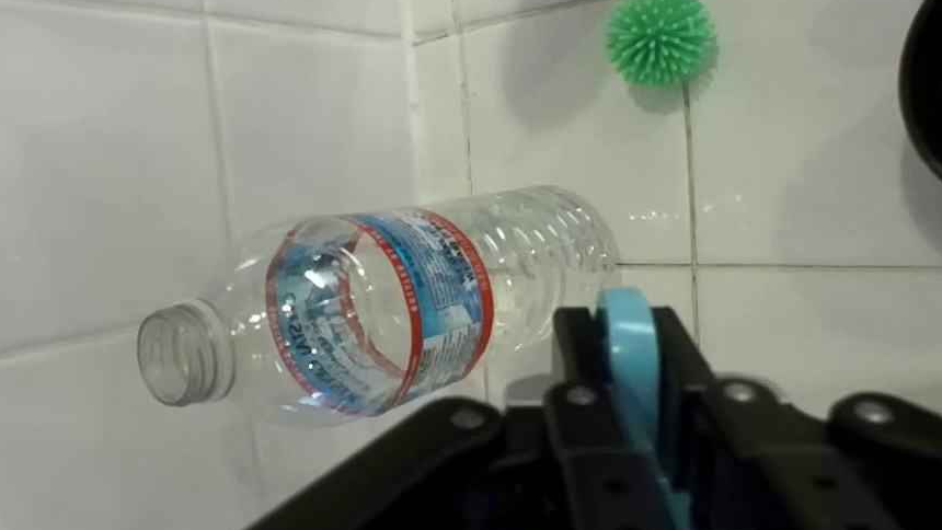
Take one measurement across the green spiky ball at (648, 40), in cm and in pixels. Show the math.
True size ≈ 4.0 cm
Endpoints: (605, 47), (715, 30)
Apparent size = sqrt((715 - 605)^2 + (47 - 30)^2) = 111 px
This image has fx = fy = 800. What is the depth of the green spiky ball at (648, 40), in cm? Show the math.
Distance from the camera = focal length * true size / apparent size = 800 * 4.0 / 111 = 28.8 cm
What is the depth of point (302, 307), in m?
0.224
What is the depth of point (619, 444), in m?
0.109
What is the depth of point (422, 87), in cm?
39.9
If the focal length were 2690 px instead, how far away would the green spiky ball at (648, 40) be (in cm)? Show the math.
Distance from the camera = focal length * true size / apparent size = 2690 * 4.0 / 111 = 96.9 cm
